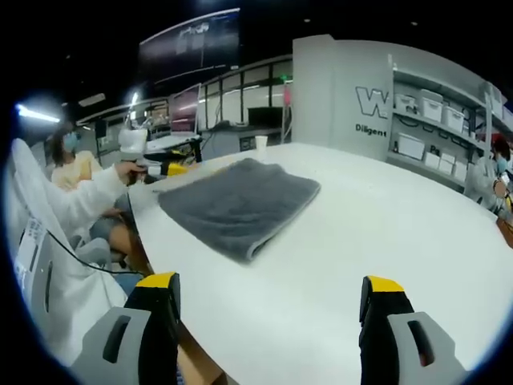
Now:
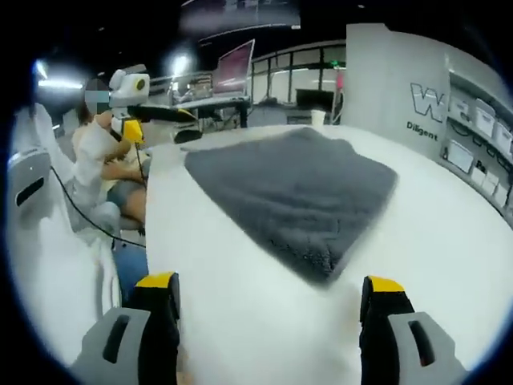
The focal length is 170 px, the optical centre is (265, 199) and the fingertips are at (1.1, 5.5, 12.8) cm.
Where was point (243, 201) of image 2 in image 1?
[201, 224]
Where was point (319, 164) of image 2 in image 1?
[251, 191]
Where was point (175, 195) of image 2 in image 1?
[157, 229]
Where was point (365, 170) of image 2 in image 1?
[290, 186]
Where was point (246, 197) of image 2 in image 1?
[202, 222]
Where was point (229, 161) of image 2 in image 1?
[190, 199]
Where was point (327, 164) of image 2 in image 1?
[257, 190]
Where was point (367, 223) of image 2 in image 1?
[273, 226]
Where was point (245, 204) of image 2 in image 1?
[202, 226]
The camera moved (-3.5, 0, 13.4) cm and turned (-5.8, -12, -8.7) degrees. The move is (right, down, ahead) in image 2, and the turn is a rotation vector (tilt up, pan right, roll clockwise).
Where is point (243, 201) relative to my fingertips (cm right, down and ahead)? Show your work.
In image 1: (201, 224)
Lens distortion: small
Without the rotation = (201, 224) rotated by (5.8, 12, 8.7) degrees = (238, 199)
Parallax in x = 238 − 243 = -5 px, too small to triangulate
Depth ≈ 19.1 cm
Right of the camera = (x − centre x) × depth / focal length = (243 − 265) × 19.1 / 170 = -2.5 cm
Down from the camera = (y − centre y) × depth / focal length = (201 − 199) × 19.1 / 170 = 0.2 cm
Offset = (right, down, depth) − fingertips = (-2.5, 0.2, 19.1) − (1.1, 5.5, 12.8) = (-3.6, -5.3, 6.3) cm
Is that point where the fingertips would close? no
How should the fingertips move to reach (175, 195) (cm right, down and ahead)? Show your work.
In image 1: (157, 229)
Lens distortion: too large to triangulate
Depth ≈ 22.6 cm
Right of the camera ≈ -13.3 cm
Down from the camera ≈ -0.6 cm
Offset = (right, down, depth) − fingertips = (-13.3, -0.6, 22.6) − (1.1, 5.5, 12.8) = (-14.4, -6.1, 9.8) cm
Is that point where the fingertips would close? no
